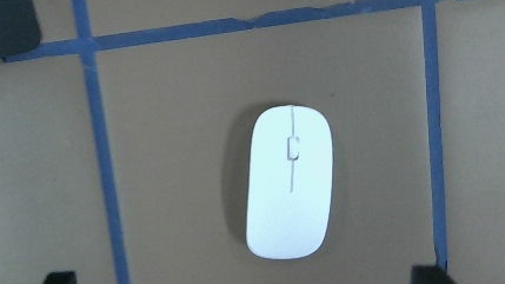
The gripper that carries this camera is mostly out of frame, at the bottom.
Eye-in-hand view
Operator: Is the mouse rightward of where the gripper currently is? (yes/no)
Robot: yes
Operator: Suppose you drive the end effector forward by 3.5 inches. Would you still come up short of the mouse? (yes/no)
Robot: yes
